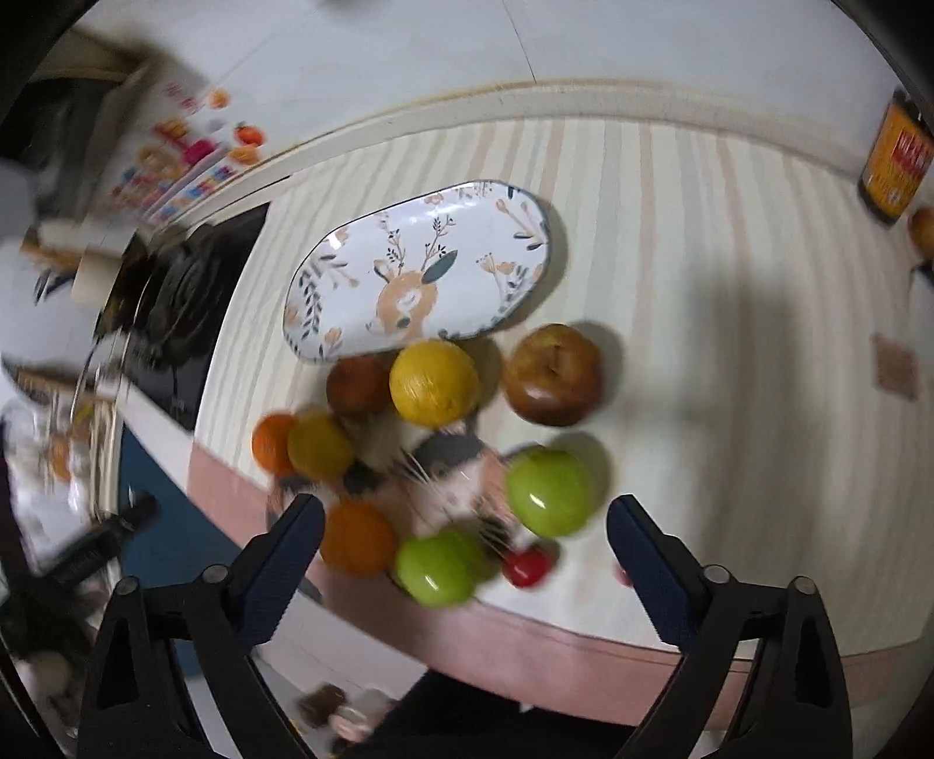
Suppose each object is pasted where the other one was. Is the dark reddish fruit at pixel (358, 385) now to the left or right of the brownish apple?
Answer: right
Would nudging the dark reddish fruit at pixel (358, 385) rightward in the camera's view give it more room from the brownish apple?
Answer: no
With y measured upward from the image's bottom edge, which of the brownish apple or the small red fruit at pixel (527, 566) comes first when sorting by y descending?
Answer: the brownish apple
